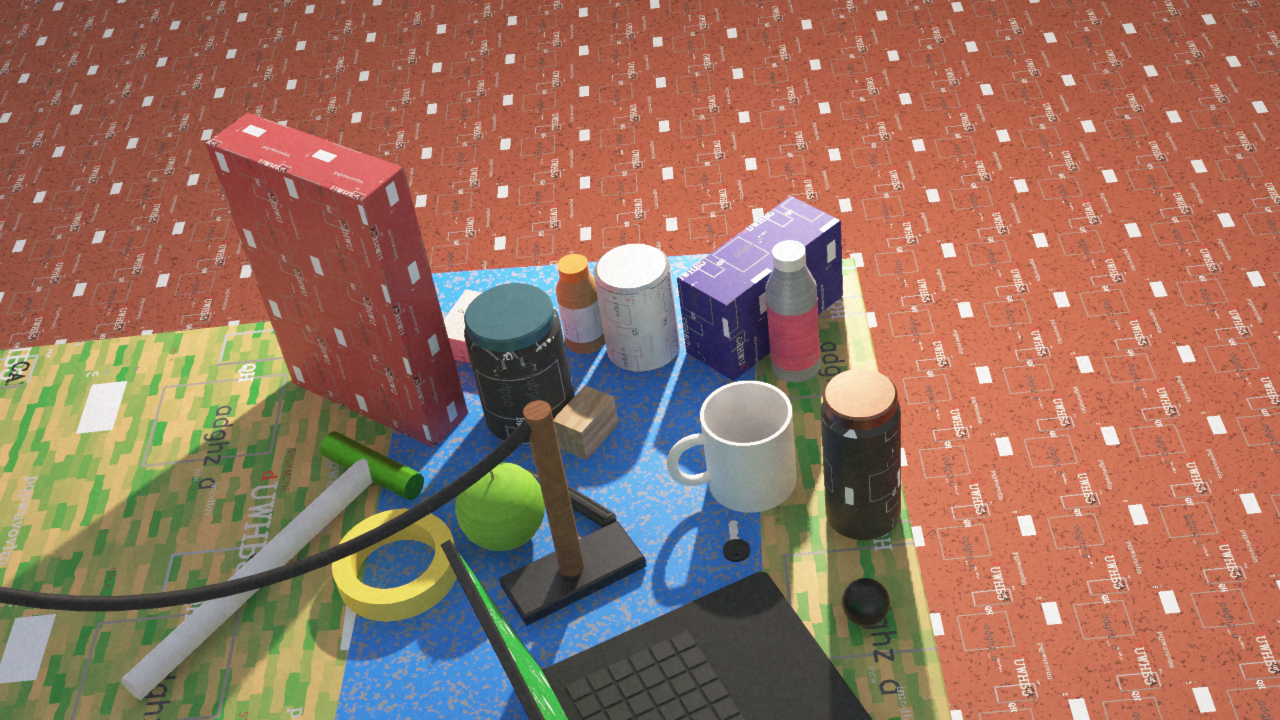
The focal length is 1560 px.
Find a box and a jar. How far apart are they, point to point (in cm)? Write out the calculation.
Box: pixel (342, 274), depth ≈ 140.0 cm
Jar: pixel (516, 354), depth ≈ 141.4 cm
Gap across the image ≈ 17.0 cm
Depth gap = 141.4 - 140.0 = 1.4 cm
Total distance = √(gap across the image² + depth gap²) = √(17.0² + 1.4²) = 17.1 cm
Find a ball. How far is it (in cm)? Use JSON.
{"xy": [865, 602], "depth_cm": 127.0}
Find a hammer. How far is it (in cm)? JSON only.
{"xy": [279, 551], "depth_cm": 140.0}
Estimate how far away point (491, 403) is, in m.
1.465
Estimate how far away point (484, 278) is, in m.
1.689
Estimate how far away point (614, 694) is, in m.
1.258
